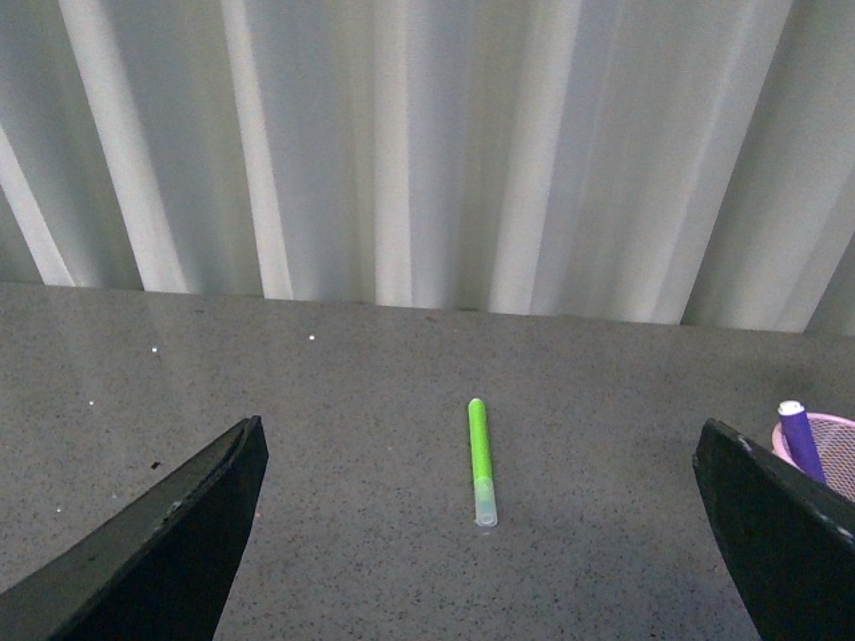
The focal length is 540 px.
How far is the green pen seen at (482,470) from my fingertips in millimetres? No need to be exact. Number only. 350
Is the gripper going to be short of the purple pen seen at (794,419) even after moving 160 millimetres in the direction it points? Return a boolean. true
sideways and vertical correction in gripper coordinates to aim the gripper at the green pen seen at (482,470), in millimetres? right: 37; down: 250
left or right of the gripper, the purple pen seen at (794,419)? right
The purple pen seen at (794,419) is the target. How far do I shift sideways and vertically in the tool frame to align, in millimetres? right: 238; down: 161
